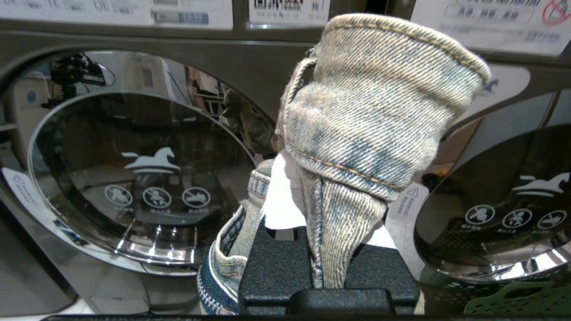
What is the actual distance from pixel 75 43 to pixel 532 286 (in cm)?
103.4

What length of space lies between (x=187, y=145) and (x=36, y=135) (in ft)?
0.784

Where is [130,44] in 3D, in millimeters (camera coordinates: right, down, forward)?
(-202, -150, 372)

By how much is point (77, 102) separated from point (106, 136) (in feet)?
0.219

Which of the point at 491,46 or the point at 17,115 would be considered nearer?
the point at 491,46

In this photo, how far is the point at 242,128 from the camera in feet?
1.536

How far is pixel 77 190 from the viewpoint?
1.806ft

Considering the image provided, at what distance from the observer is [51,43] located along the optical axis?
36.6 cm

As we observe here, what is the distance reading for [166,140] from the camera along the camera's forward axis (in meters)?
0.487

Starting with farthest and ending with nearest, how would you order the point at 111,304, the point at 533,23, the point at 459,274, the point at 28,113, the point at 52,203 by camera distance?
the point at 111,304
the point at 459,274
the point at 52,203
the point at 28,113
the point at 533,23

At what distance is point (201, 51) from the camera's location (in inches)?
15.02

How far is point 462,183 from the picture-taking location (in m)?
0.514

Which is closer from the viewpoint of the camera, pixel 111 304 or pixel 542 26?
pixel 542 26

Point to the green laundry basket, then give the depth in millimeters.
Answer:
(513, 301), 731 millimeters

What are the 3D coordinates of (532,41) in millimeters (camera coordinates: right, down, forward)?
(304, -147, 353)

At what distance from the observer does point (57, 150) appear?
0.491 metres

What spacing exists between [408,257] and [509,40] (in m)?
0.459

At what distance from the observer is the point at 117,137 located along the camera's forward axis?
0.482 metres
